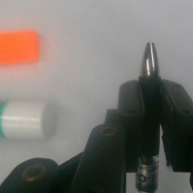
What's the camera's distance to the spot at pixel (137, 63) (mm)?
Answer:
Around 166 mm.
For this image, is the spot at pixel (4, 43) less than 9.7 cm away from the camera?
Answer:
No.
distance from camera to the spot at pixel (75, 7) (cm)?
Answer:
Around 18.8 cm.
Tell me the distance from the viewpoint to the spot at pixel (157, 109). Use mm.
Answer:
Around 97 mm.
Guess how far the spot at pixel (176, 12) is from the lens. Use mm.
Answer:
Around 171 mm.
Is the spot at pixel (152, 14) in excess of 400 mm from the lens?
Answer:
No.
